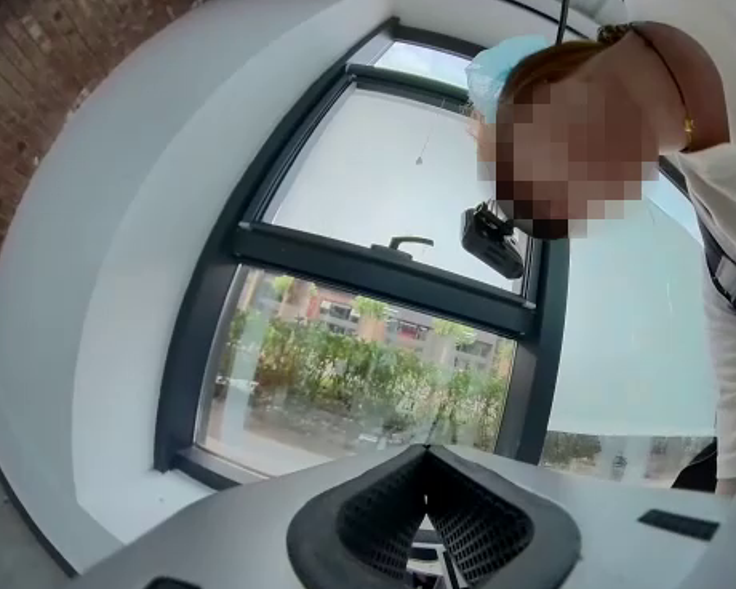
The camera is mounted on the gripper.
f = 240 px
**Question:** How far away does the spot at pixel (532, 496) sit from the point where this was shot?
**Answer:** 44 mm

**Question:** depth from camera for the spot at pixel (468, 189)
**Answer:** 716 mm

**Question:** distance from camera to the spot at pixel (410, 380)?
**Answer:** 628 mm

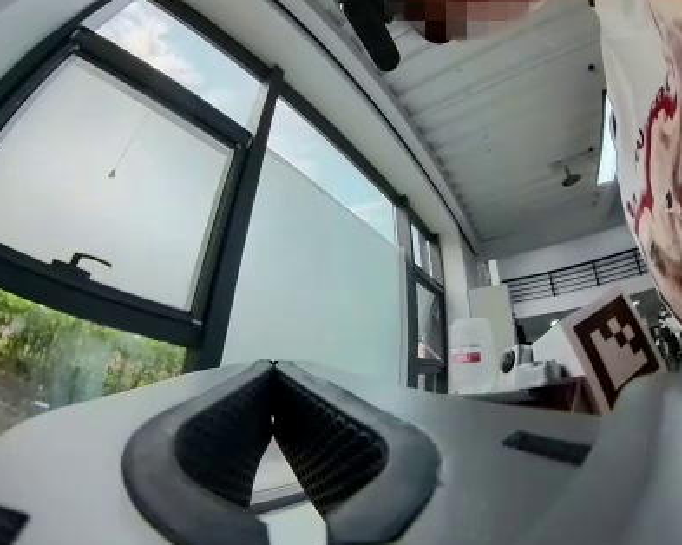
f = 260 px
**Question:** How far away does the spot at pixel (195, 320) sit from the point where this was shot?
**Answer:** 731 mm

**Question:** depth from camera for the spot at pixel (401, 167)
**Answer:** 2197 mm

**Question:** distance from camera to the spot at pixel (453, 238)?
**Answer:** 3207 mm

